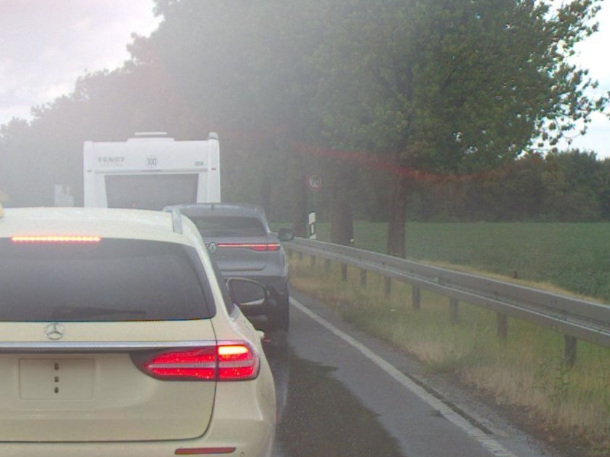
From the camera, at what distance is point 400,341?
87.0ft

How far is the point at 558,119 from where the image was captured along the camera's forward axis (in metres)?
64.2

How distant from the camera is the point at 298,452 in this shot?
33.2 feet

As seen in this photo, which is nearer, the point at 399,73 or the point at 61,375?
the point at 61,375

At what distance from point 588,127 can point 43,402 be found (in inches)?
2184

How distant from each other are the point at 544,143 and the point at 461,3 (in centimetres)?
577

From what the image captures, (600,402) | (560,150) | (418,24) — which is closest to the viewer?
(600,402)

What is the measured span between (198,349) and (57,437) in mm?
642

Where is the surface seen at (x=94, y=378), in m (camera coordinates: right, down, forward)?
(-0.82, 0.58, 9.70)

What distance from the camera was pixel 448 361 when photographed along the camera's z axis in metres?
22.4

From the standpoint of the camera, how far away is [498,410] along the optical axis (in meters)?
18.0

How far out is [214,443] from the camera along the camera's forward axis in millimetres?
9669

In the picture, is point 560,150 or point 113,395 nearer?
point 113,395

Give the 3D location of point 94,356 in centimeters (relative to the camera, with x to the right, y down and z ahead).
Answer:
(-81, 49, 953)

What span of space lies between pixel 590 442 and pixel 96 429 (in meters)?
6.31

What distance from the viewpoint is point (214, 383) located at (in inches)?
381

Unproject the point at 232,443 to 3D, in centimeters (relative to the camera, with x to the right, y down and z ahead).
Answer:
(-28, 83, 966)

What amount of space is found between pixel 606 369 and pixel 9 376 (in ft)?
36.7

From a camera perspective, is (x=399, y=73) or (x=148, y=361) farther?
(x=399, y=73)

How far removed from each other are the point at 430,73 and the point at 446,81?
3.87 meters

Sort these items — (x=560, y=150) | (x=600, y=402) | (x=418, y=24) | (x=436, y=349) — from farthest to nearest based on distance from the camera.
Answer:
1. (x=560, y=150)
2. (x=418, y=24)
3. (x=436, y=349)
4. (x=600, y=402)

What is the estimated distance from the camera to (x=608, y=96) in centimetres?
6706

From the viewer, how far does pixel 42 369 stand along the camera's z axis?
9.67m
